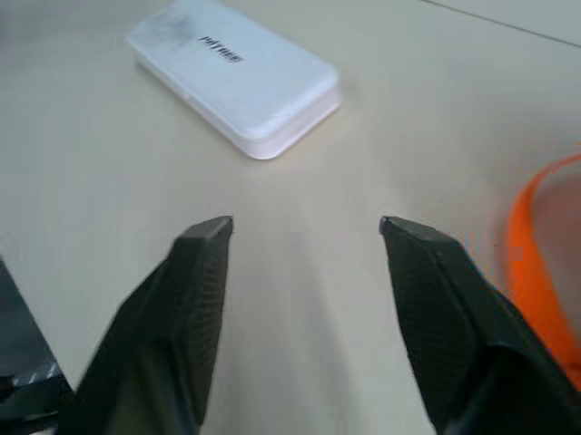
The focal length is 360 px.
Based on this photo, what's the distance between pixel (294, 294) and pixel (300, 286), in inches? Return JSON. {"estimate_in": 0.2}
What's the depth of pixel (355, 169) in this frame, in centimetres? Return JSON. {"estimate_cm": 20.3}
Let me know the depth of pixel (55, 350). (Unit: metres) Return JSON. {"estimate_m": 0.186}
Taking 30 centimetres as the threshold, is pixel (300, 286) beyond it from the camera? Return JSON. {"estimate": false}
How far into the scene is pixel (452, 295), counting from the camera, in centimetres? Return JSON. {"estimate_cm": 6.1}
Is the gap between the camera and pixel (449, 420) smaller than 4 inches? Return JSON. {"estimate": true}
